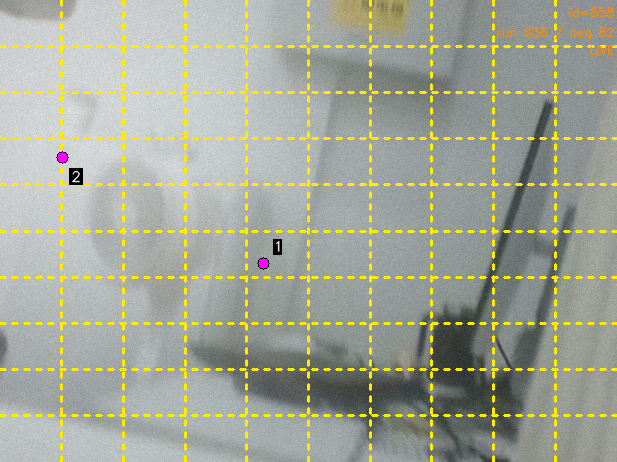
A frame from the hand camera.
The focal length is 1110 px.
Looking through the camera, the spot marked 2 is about 2.83 m away.
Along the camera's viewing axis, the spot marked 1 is 3.06 m out.
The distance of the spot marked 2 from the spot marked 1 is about 0.60 m.
